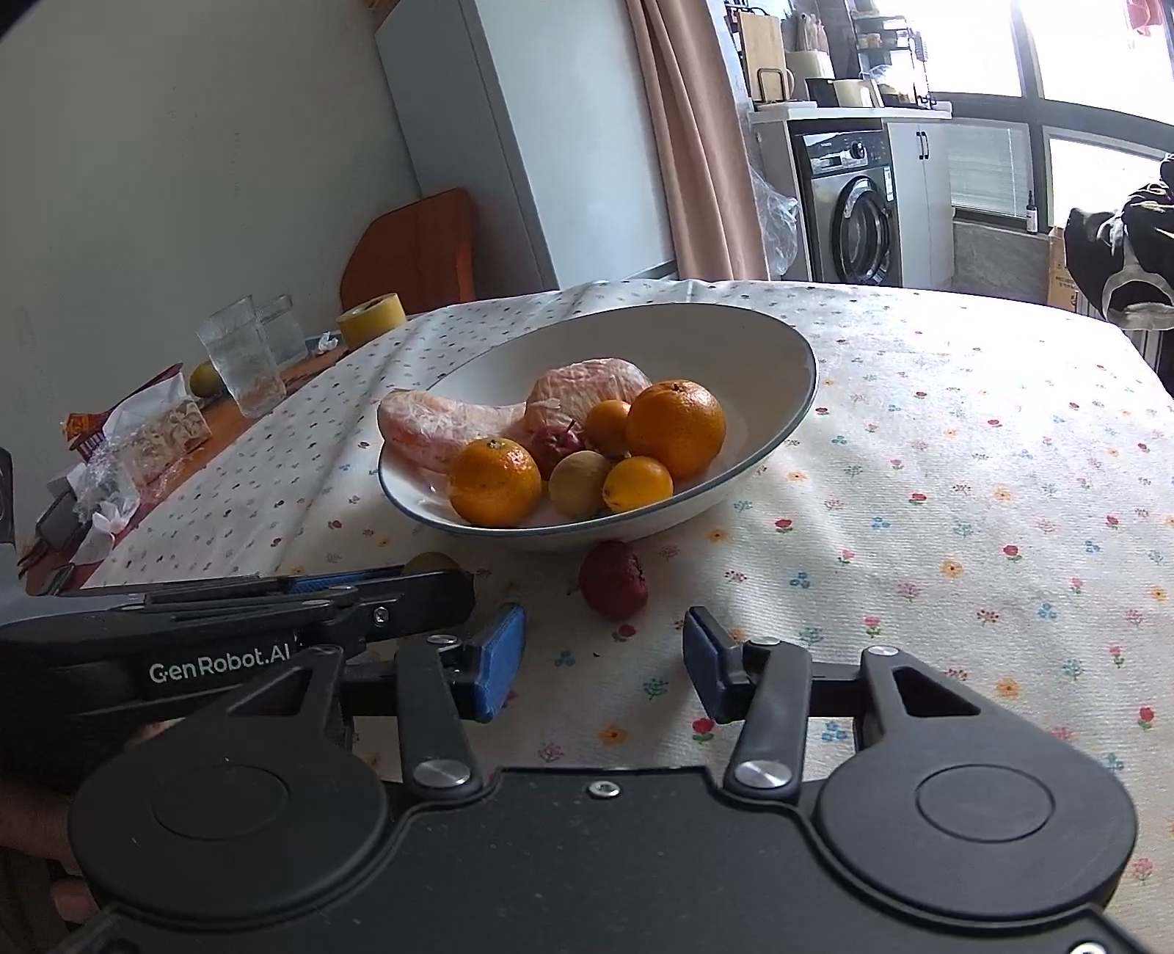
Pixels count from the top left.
Input: Order the yellow tape roll and the red fruit by distance to the camera: which is closest?
Output: red fruit
Input: How much jaw opening does the red fruit require? I need it in metres. Number only.
Output: 0.022
Input: From the camera, how far is the white bowl? I need it in metres. Number only.
Output: 0.278
